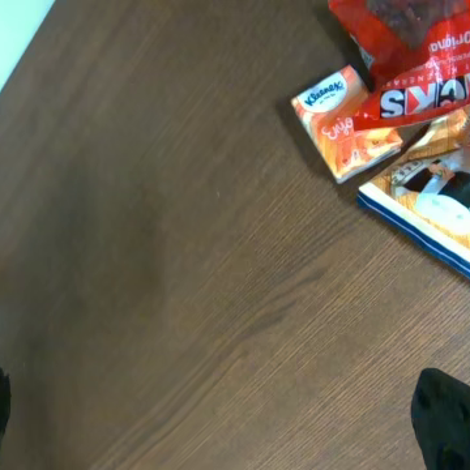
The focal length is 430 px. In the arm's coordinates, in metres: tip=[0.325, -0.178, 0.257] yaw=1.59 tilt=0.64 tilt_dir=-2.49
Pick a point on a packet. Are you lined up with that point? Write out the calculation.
Packet: at (350, 149)
Going straight down, the gripper lands at: (344, 300)
Error right in the picture: about 0.010 m
Error up in the picture: about 0.114 m
Picture right, in the arm's axes = (cos(yaw), sin(yaw)) = (cos(1.59), sin(1.59)) = (-0.019, 1.000)
Picture up, in the arm's axes = (-sin(yaw), cos(yaw)) = (-1.000, -0.019)
Move = error right * picture right + error up * picture up = 0.010 * (-0.019, 1.000) + 0.114 * (-1.000, -0.019) = (-0.114, 0.008) m
Target = tip + move = (0.325, -0.178) + (-0.114, 0.008) = (0.211, -0.170) m
Distance to move = sqrt((-0.114)^2 + 0.008^2) = 0.114 m
Lined up (within 0.02 m)? 0.114 >= 0.02, so no
